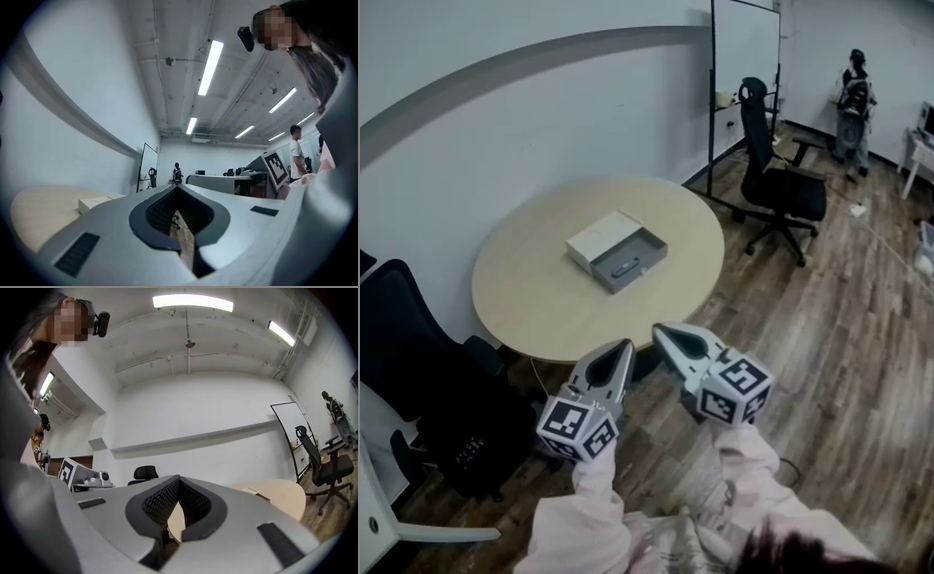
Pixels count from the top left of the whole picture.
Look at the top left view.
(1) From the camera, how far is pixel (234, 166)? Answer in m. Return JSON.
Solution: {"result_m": 4.48}
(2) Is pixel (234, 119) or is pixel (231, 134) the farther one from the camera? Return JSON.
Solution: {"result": "pixel (231, 134)"}
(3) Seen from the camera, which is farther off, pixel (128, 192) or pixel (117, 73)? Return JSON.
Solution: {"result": "pixel (128, 192)"}
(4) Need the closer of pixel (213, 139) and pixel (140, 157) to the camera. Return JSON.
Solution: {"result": "pixel (140, 157)"}
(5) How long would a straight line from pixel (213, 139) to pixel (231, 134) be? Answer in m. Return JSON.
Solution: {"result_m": 1.33}
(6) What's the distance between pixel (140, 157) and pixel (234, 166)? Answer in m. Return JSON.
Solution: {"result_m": 5.21}
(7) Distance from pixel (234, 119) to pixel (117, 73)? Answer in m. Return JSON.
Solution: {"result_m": 4.73}
